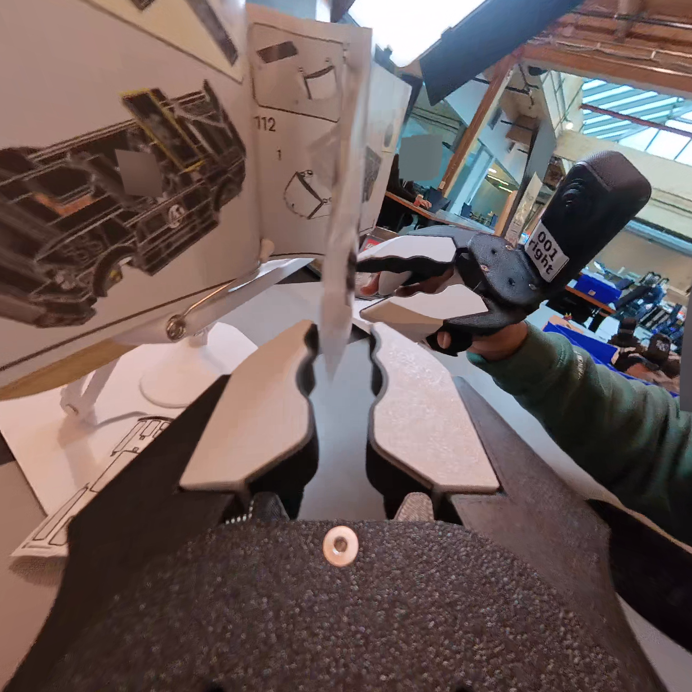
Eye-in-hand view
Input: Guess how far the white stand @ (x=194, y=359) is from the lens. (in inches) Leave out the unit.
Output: 12.5
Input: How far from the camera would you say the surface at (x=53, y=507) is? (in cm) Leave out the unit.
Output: 18.5
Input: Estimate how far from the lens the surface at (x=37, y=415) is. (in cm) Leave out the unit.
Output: 22.2
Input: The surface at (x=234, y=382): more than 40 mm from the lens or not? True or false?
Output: True.
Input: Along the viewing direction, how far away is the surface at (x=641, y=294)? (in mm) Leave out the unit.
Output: 2570
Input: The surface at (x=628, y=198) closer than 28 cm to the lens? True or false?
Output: True.
